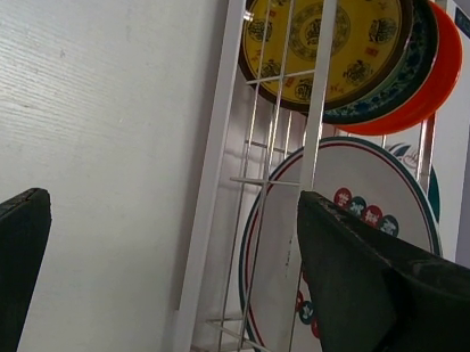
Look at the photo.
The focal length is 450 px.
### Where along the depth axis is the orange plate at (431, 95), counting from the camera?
Roughly 40.3cm

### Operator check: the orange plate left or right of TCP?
Right

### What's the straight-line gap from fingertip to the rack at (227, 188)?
Roughly 30.4cm

